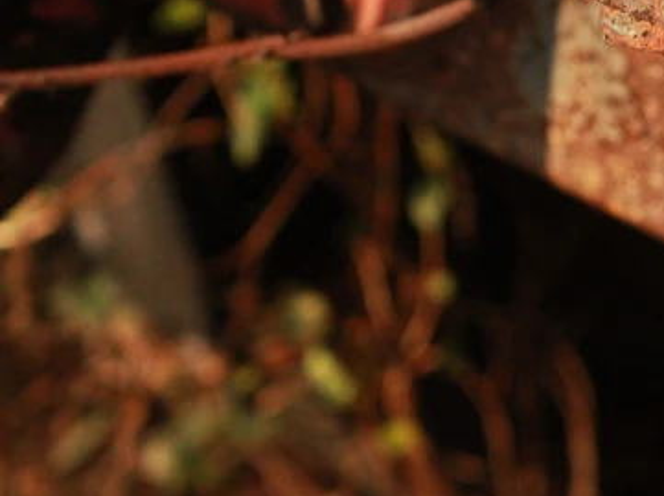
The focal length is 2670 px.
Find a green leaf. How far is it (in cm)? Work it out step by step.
Location: (258, 109)
Edge pixels: (238, 166), (276, 61)
Size in pixels = sqrt((276 - 238)^2 + (166 - 61)^2) = 112 px
Physical size ≈ 3.6 cm
Distance = focal length * physical size / size in pixels = 2670 * 3.6 / 112 = 85.8 cm
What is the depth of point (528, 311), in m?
0.882
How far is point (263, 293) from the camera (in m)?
0.919
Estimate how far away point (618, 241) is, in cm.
89.1
